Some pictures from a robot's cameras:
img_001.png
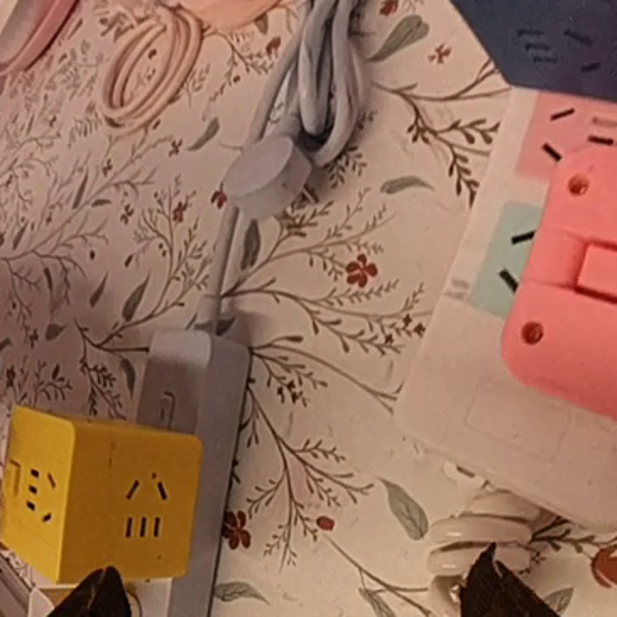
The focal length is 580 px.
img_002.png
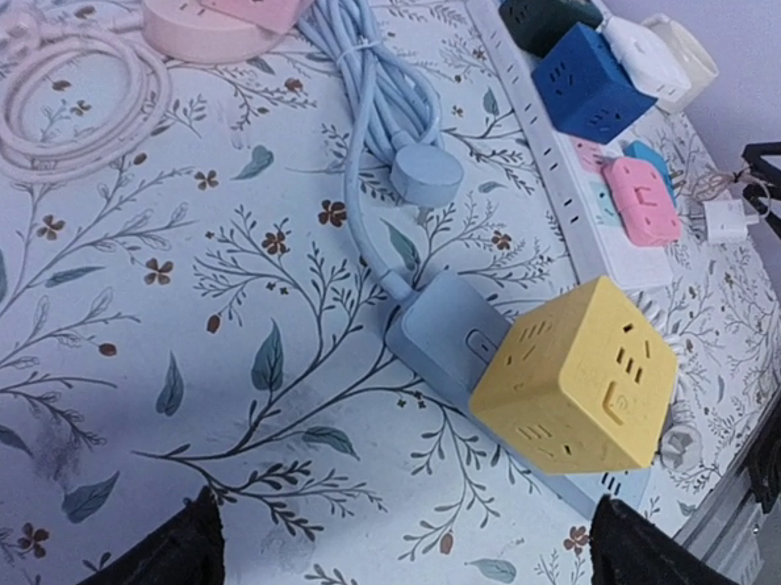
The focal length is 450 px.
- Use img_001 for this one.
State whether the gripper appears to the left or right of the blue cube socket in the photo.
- Left
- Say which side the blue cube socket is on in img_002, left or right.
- Right
